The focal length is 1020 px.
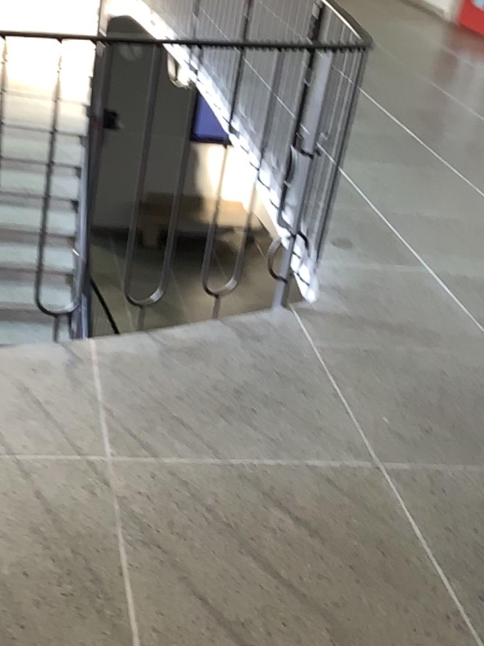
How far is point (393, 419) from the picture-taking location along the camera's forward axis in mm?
2969

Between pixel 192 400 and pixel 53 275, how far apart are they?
54 centimetres

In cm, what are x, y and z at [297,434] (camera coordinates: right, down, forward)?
(15, 30, 282)

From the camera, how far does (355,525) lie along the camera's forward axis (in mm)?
2490

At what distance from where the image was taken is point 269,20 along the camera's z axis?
4.68m

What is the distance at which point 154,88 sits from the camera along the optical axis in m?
2.86

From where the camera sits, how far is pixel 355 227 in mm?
4390

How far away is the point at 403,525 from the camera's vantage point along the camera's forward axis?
2.52m

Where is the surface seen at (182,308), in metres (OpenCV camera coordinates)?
(-0.19, -0.05, 3.30)

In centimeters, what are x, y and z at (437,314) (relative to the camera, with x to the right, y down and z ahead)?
(70, -3, 370)

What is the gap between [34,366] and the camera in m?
2.87

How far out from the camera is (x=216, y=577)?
2239mm

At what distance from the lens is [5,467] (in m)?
2.44
